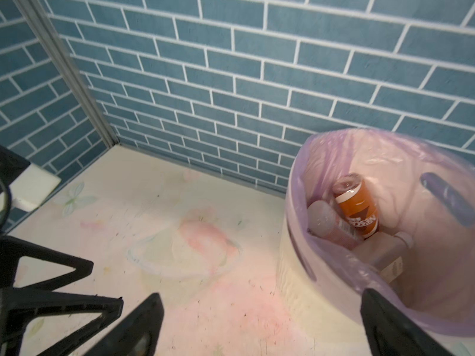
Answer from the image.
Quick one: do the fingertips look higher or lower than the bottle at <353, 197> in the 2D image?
lower
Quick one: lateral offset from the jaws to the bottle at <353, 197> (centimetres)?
right 16.6cm
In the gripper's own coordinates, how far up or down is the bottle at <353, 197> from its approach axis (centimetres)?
down 8.8cm
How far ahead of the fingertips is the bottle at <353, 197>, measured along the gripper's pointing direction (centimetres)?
24.6cm
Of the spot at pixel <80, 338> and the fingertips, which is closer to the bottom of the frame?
the spot at pixel <80, 338>
